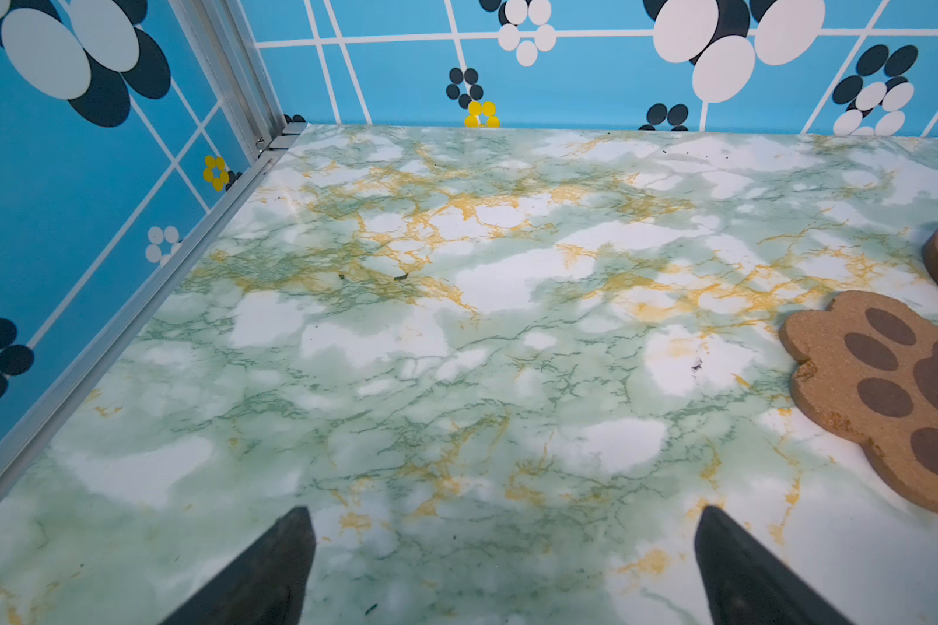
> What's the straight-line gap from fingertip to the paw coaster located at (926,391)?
230 millimetres
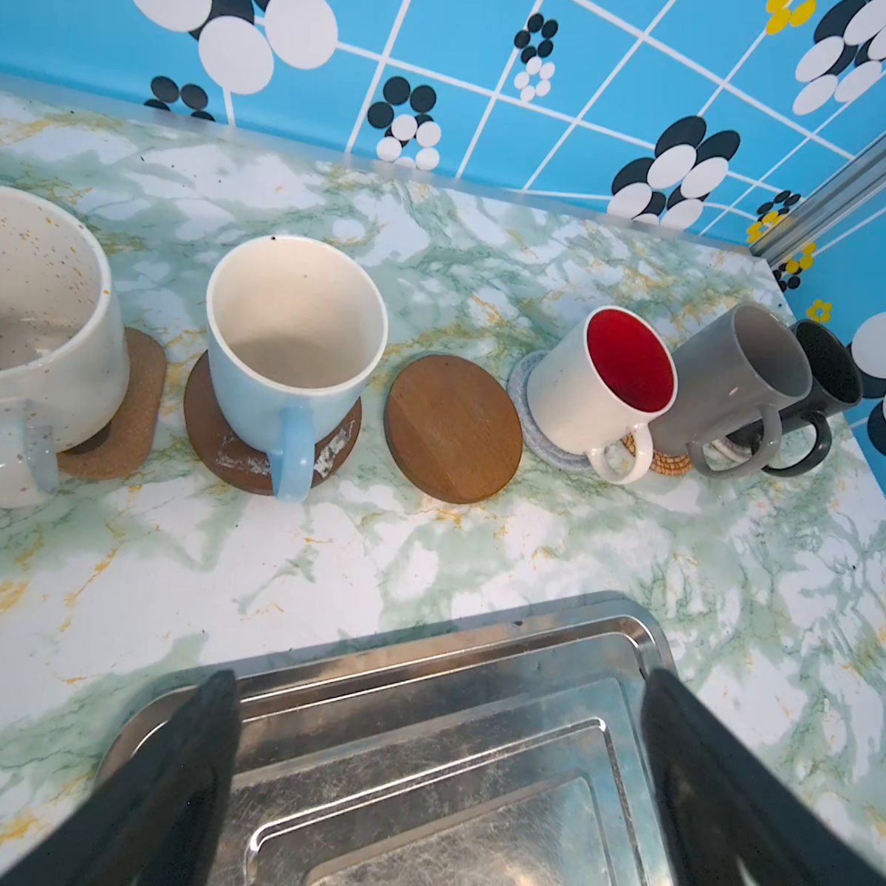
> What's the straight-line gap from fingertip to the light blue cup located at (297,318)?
224 millimetres
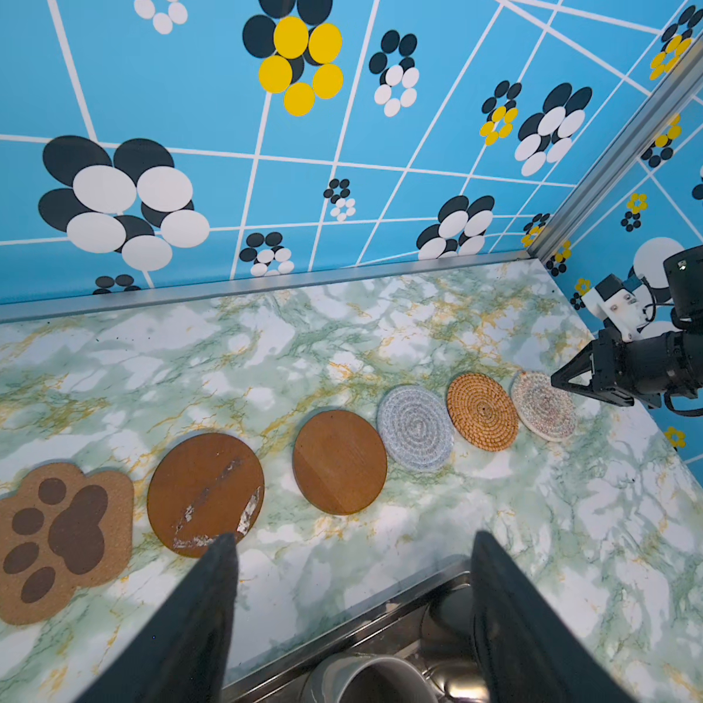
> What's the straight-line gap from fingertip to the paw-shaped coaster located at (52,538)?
377 millimetres
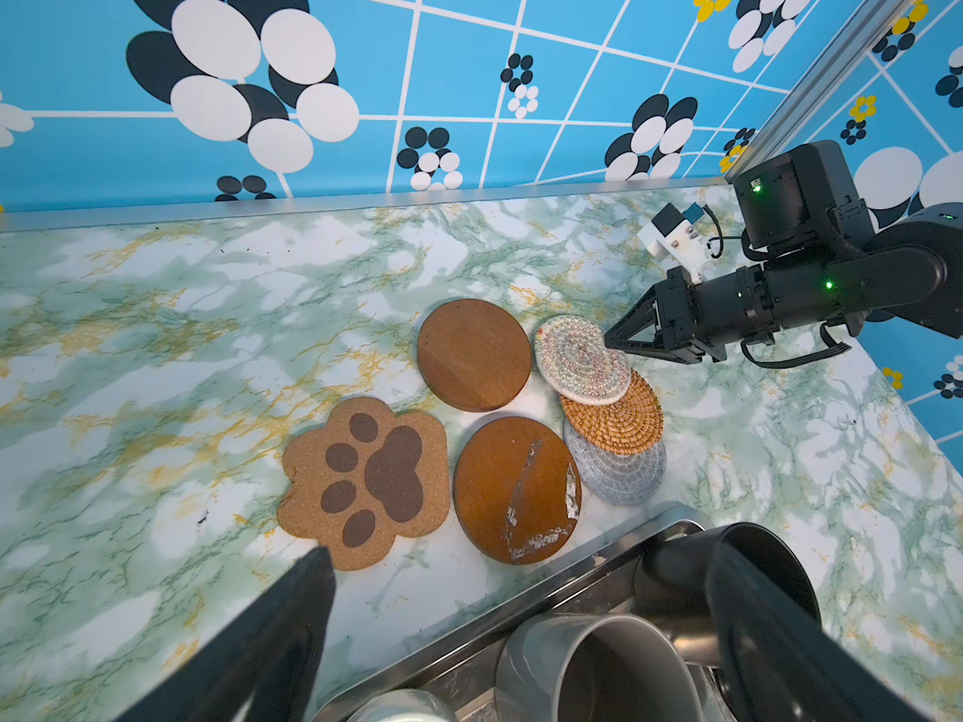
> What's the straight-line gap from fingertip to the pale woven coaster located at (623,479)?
306 millimetres
